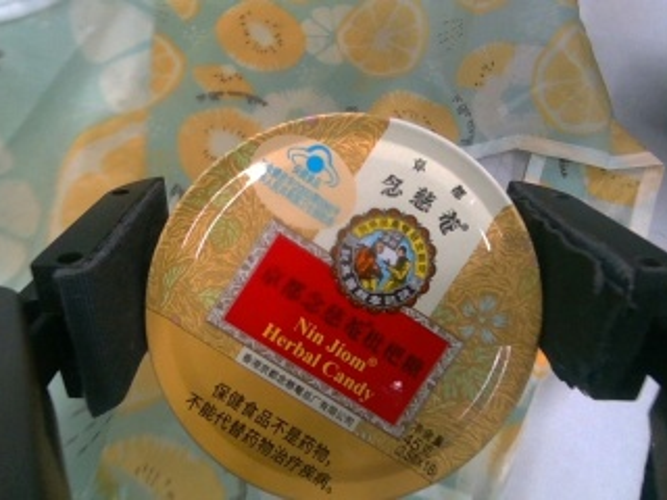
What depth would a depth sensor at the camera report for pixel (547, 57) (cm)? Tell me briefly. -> Around 21.1 cm.
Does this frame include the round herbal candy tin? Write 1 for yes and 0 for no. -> 1
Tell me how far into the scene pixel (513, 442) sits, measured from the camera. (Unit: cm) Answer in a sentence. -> It's roughly 18.9 cm from the lens.
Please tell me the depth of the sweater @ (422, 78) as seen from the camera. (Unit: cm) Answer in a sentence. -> I can't tell, because I don't see any sweater.
